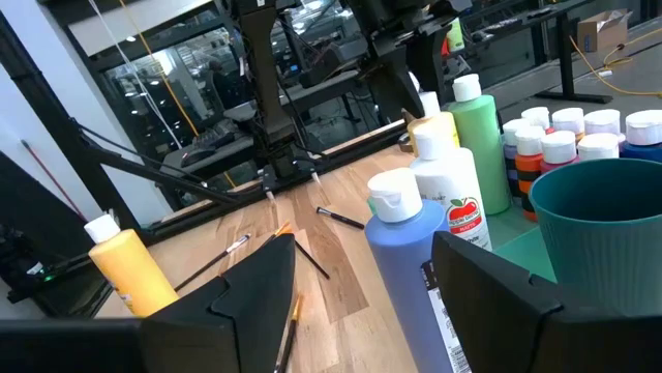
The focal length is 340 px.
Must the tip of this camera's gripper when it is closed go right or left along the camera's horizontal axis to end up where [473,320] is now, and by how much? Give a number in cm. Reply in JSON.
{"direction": "right", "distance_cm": 2.2}

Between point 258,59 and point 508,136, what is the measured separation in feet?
1.41

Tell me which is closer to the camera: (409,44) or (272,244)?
(272,244)

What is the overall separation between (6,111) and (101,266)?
3219mm

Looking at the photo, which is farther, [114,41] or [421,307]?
[114,41]

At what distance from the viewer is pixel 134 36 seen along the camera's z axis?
312.8cm

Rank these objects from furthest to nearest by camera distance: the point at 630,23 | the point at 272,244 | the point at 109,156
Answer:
1. the point at 630,23
2. the point at 109,156
3. the point at 272,244

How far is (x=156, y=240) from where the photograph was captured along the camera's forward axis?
0.76 meters

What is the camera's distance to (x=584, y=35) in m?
3.44

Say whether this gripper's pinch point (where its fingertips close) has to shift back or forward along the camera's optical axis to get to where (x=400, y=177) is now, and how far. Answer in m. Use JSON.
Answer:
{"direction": "forward", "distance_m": 0.084}

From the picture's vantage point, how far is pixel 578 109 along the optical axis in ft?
1.13

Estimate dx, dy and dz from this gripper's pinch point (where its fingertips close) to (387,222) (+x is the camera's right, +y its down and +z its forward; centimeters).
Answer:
(1.9, 0.2, 8.7)

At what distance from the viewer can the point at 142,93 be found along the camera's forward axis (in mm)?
3231

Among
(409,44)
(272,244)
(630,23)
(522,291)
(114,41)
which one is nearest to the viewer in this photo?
(522,291)

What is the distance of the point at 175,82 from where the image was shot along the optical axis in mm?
3311

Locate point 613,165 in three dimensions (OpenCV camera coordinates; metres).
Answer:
(0.196, -0.016, 0.236)

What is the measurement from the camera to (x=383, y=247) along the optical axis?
19.0 centimetres

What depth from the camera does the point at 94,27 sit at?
3007 mm

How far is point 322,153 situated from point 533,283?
0.76 meters

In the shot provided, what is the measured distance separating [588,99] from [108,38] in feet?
14.49

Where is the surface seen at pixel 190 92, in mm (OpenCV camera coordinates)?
(-1481, -954, 3373)

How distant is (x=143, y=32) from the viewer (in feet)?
10.29

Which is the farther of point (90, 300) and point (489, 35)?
point (489, 35)

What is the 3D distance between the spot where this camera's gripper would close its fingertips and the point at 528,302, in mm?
53

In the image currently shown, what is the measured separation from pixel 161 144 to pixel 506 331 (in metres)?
3.83

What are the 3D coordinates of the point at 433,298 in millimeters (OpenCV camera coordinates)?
(57, 65, 196)

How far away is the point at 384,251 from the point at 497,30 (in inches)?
124.90
